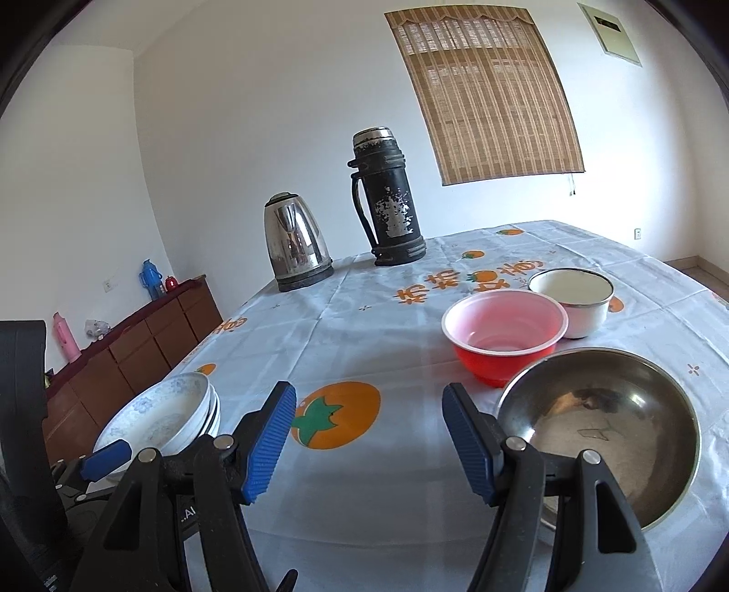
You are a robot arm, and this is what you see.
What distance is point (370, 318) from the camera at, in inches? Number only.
16.5
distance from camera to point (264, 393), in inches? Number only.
12.1
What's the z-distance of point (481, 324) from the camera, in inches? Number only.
10.7
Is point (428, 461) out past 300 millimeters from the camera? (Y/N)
N
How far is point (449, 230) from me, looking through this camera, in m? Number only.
1.836
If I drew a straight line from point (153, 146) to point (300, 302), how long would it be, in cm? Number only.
281.1
